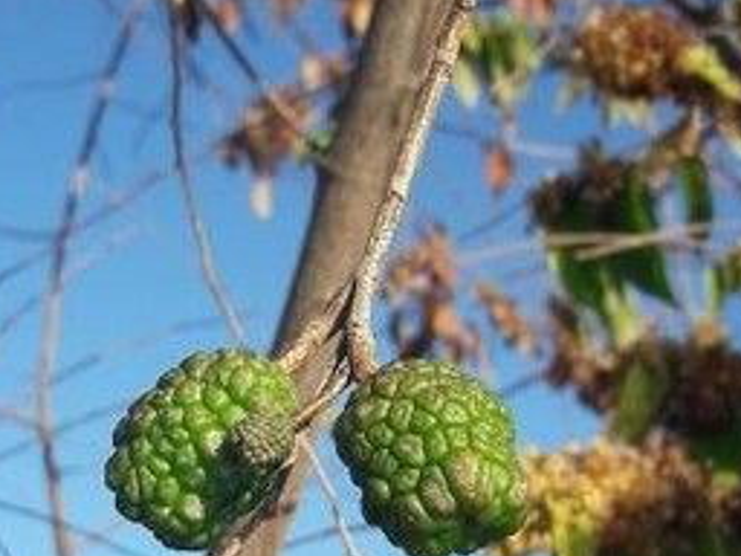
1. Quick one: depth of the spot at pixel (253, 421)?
about 48.2 cm
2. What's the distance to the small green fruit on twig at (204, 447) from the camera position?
about 48.7 cm
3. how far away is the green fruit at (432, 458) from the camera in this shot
about 47.5 cm
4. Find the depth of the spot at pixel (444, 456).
about 47.5 cm
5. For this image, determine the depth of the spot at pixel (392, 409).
about 47.7 cm
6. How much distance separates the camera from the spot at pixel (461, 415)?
about 47.9 cm
